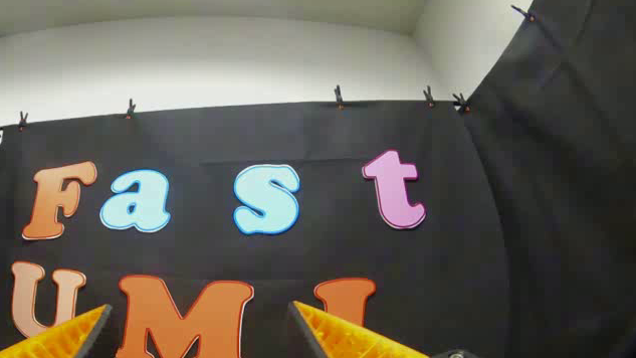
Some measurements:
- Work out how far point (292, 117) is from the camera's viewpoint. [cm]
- ~108.8 cm
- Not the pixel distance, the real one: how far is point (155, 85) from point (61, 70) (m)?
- ~0.638 m
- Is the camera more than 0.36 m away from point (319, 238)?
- yes
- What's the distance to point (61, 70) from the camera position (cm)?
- ~135.0 cm
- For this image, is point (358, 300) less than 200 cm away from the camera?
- yes
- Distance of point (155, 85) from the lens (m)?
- ~1.437 m
